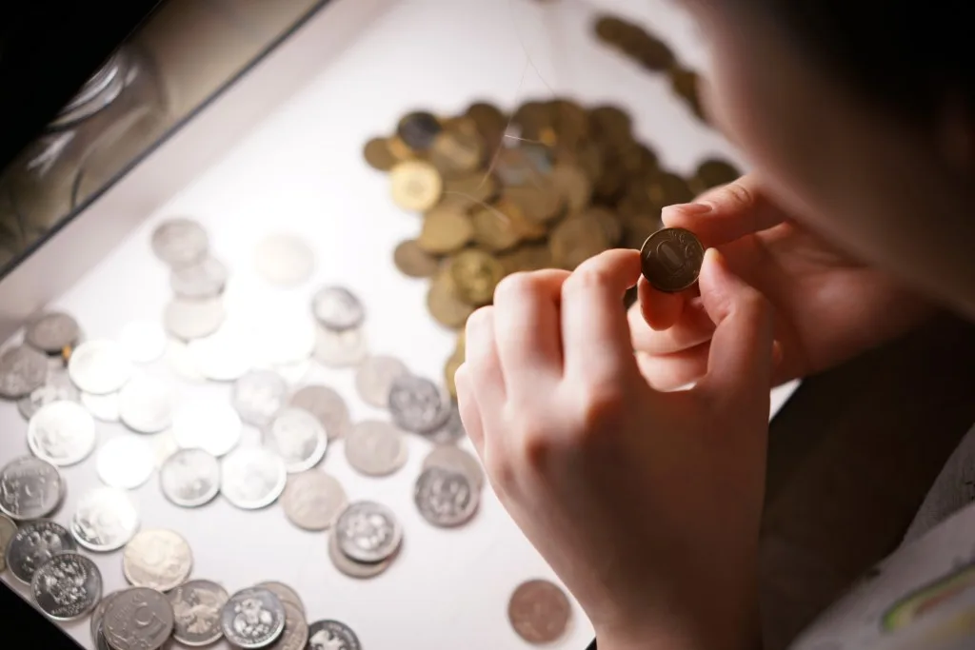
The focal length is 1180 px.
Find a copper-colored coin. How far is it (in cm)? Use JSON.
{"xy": [672, 259], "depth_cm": 35.0}
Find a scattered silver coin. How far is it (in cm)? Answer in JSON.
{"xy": [67, 586], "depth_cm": 37.8}
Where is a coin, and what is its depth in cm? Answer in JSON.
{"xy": [157, 560], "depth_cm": 39.1}
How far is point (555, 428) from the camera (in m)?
0.315
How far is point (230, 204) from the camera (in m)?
0.459
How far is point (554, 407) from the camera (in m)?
0.317
